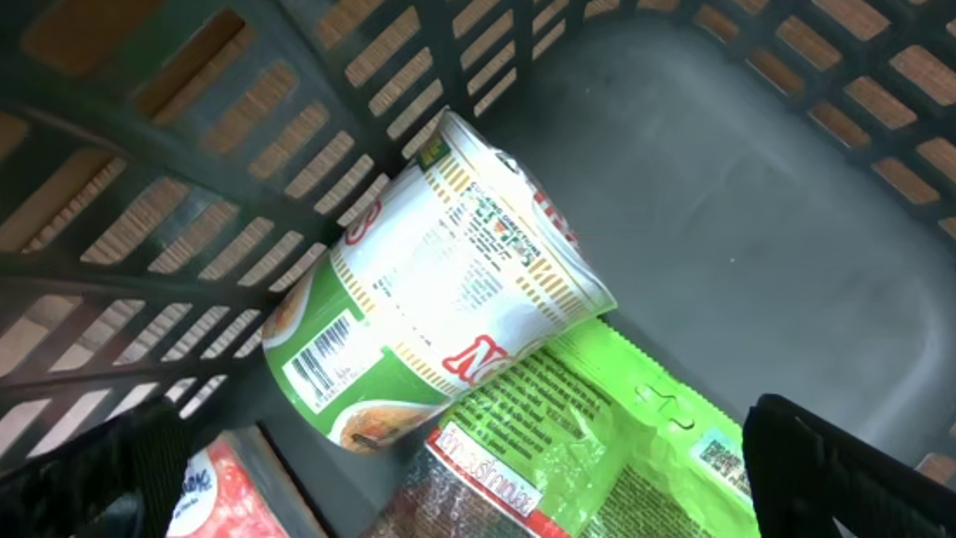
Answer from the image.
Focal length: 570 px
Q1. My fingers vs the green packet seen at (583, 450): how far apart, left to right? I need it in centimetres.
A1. 4.8 to the right

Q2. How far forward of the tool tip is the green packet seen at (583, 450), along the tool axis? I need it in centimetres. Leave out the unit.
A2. 9.7

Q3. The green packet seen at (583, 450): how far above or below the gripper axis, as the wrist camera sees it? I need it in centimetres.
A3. 11.2 down

